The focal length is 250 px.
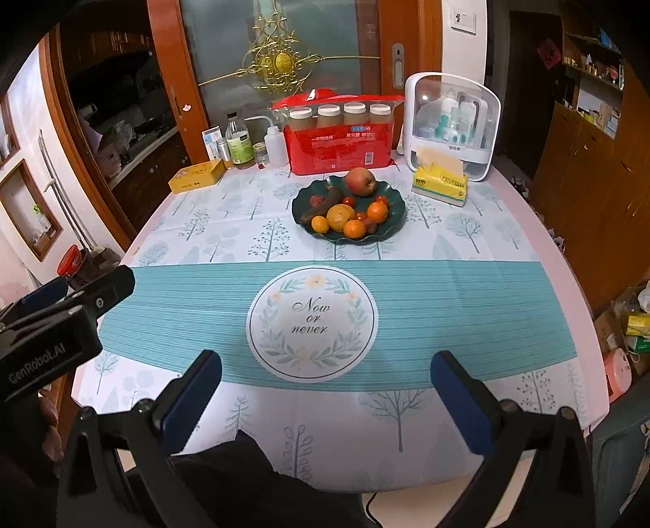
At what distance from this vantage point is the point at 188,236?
543mm

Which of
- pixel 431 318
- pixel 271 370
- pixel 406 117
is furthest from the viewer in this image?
pixel 406 117

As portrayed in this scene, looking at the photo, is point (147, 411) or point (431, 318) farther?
point (431, 318)

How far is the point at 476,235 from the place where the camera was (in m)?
0.464

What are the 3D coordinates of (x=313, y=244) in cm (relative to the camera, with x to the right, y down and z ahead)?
(-2.6, -6.8, 48.2)

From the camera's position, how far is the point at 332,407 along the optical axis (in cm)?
29.4

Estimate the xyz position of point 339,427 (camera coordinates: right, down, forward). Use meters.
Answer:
(0.017, 0.188, 0.276)

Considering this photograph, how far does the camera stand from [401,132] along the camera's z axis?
69.8 centimetres

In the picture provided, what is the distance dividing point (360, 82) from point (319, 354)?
2.665ft

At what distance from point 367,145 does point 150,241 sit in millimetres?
649

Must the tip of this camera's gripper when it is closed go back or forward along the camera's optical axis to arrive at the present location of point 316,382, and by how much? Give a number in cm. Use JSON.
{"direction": "forward", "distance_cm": 18.9}

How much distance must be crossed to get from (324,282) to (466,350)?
0.258 metres

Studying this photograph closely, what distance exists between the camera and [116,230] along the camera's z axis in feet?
3.395

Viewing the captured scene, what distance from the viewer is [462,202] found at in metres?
0.511

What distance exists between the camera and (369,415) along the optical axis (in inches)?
11.12

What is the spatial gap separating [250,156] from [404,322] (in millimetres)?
691

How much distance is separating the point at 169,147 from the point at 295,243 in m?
1.821

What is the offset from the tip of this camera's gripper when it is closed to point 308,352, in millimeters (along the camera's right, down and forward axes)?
(-26, 69, 217)

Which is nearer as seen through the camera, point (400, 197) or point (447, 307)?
point (447, 307)

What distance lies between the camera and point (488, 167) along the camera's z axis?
1.791 ft

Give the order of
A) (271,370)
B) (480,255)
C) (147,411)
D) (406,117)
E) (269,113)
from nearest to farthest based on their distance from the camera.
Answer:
(147,411) < (271,370) < (480,255) < (406,117) < (269,113)

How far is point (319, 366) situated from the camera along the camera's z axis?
13.05 inches

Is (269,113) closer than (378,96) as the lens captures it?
No

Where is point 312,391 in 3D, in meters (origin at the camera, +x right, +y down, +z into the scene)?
(-0.019, 0.151, 0.310)

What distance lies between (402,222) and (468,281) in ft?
0.621

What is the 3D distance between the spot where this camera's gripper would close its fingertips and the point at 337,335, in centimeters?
23.5

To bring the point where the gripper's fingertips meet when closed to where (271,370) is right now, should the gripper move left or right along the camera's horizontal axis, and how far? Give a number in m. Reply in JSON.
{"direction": "left", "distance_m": 0.079}
